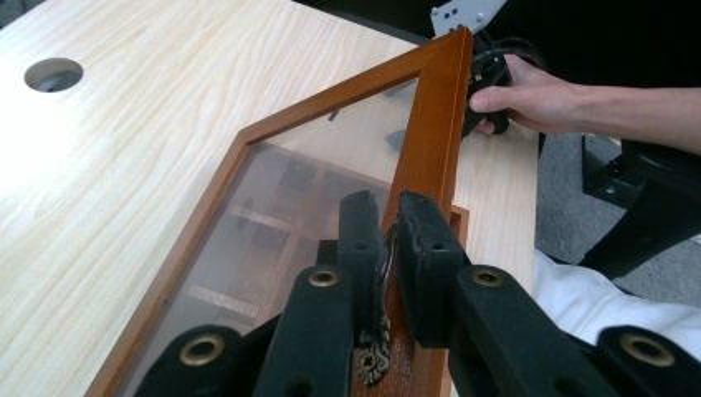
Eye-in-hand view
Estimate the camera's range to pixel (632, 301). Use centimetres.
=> 38.8 cm.
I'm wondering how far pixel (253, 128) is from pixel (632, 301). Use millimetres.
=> 436 mm.
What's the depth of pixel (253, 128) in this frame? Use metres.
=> 0.317 m.
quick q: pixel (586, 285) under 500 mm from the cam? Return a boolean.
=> True
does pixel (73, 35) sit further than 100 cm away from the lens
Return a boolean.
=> False
